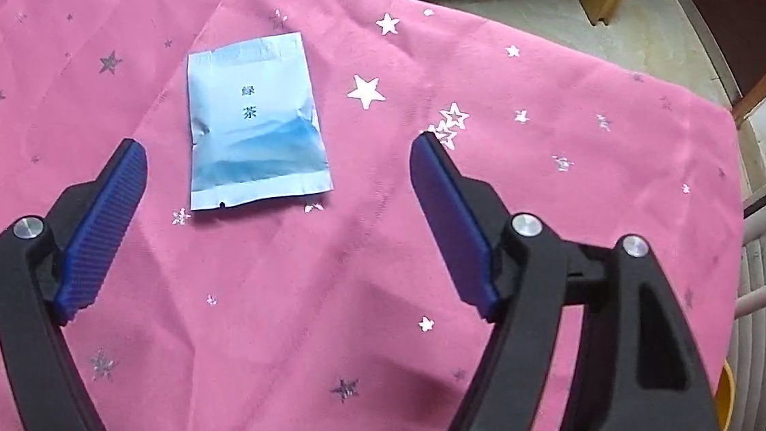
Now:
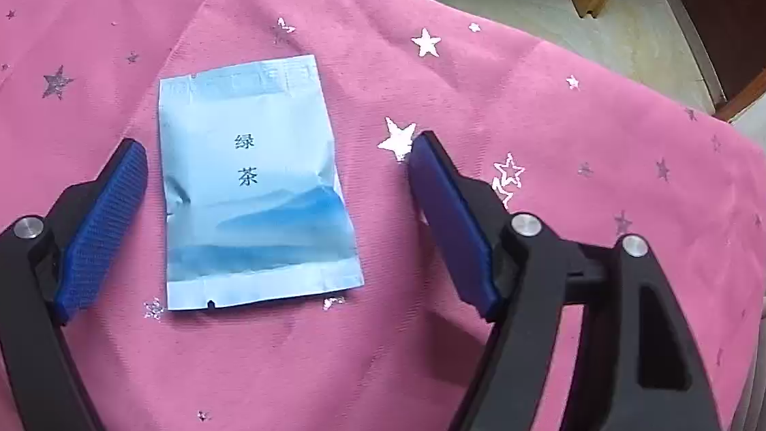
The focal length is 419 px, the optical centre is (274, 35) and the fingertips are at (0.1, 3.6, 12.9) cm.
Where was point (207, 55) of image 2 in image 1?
[223, 37]
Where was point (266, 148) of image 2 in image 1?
[262, 94]
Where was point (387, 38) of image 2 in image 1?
[357, 22]
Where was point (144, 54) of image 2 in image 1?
[177, 40]
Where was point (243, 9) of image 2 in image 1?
[249, 5]
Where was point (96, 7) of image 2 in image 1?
[138, 10]
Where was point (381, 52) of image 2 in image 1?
[353, 32]
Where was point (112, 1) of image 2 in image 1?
[150, 4]
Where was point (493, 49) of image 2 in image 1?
[442, 27]
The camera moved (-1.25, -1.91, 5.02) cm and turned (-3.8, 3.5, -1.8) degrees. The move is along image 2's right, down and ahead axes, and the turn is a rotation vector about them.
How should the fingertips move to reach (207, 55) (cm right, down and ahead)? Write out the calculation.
Match in image 1: (223, 37)
Lens distortion: small
Without the rotation = (223, 37) rotated by (3.8, -3.5, 1.8) degrees = (197, 7)
Disparity in y = 7 − 55 = -48 px
Pixels from centre = 7 − 35 = -28 px
Depth = (focal length × move down − pixels from centre × move ahead) ÷ disparity = (419 × (-1.91) − (-28) × 5.02) ÷ (-48) = (-800.29 − (-140.56)) ÷ (-48) = -659.73 ÷ (-48) = 13.7 cm
Right of the camera = (x − centre x) × depth ÷ focal length = (207 − 274) × 13.7 ÷ 419 = -2.2 cm
Down from the camera = (y − centre y) × depth ÷ focal length = (55 − 35) × 13.7 ÷ 419 = 0.7 cm
Offset = (right, down, depth) − fingertips = (-2.2, 0.7, 13.7) − (0.1, 3.6, 12.9) = (-2.3, -2.9, 0.8) cm
Between the fingers? no
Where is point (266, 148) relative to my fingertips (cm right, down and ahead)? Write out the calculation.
Match in image 1: (262, 94)
Lens distortion: small
Without the rotation = (262, 94) rotated by (3.8, -3.5, 1.8) degrees = (235, 65)
Disparity in y = 65 − 148 = -83 px
Pixels from centre = 65 − 35 = 30 px
Depth = (focal length × move down − pixels from centre × move ahead) ÷ disparity = (419 × (-1.91) − 30 × 5.02) ÷ (-83) = (-800.29 − 150.6) ÷ (-83) = -950.89 ÷ (-83) = 11.5 cm
Right of the camera = (x − centre x) × depth ÷ focal length = (266 − 274) × 11.5 ÷ 419 = -0.2 cm
Down from the camera = (y − centre y) × depth ÷ focal length = (148 − 35) × 11.5 ÷ 419 = 3.1 cm
Offset = (right, down, depth) − fingertips = (-0.2, 3.1, 11.5) − (0.1, 3.6, 12.9) = (-0.3, -0.5, -1.4) cm
Between the fingers? yes
